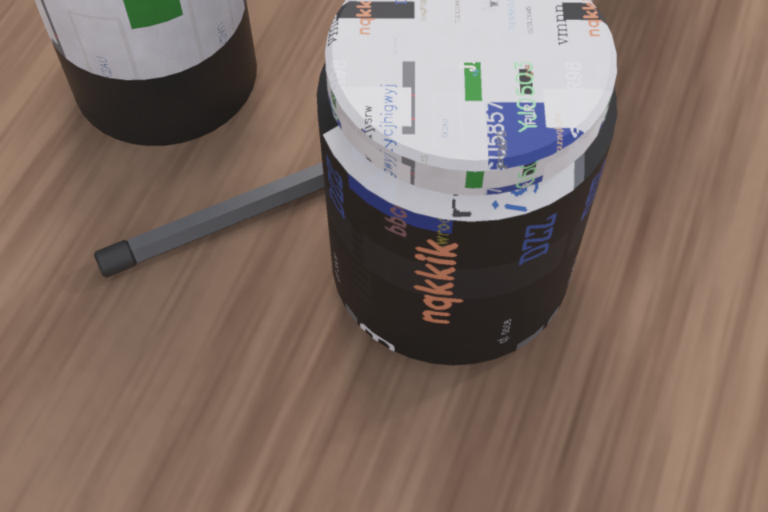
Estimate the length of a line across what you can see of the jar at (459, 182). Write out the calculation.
True size: about 8.0 cm
Opposite edges: (324, 182), (598, 182)
Apparent size = 598 - 324 = 274 px
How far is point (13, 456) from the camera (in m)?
0.347
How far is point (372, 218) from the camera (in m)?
0.295
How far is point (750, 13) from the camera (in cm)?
44.7
